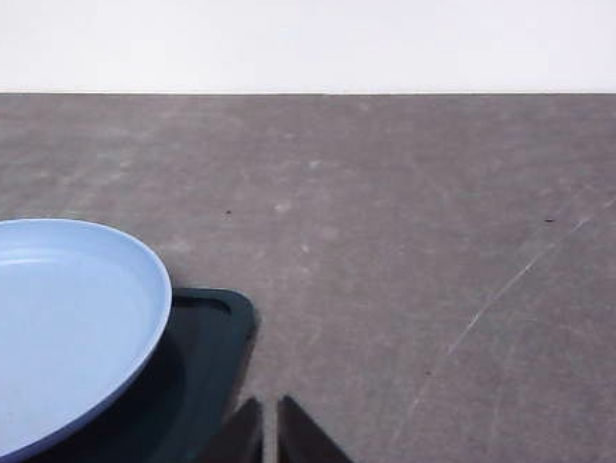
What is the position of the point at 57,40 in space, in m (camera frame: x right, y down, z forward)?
(-0.279, -0.212, 0.707)

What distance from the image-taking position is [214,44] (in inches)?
27.40

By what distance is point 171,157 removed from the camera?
0.567 metres

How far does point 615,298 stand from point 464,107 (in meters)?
0.335

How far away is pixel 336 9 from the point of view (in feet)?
2.196

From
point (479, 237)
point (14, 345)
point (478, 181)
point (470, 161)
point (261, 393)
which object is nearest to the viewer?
point (261, 393)

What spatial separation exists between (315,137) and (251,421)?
0.508 meters

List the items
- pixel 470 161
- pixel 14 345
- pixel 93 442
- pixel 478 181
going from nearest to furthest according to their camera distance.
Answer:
pixel 93 442
pixel 14 345
pixel 478 181
pixel 470 161

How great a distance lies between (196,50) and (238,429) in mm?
647

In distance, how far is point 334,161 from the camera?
1.814 feet

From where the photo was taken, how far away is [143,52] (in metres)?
0.706

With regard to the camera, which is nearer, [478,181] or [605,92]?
[478,181]

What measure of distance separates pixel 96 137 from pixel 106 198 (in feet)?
0.470

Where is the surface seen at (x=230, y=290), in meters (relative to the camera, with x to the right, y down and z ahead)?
(-0.047, 0.035, 0.383)

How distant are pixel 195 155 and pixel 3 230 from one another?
216 mm

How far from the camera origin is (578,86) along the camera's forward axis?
0.689 m

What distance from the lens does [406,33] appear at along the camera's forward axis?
675 millimetres

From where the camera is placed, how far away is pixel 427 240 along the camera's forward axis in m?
0.432

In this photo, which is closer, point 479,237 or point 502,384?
point 502,384

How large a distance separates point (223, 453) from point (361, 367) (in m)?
0.231

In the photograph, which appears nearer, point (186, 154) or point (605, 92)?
point (186, 154)

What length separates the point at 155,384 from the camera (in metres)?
0.304

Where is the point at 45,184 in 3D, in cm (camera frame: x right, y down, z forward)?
(-21.8, -3.9, 52.2)
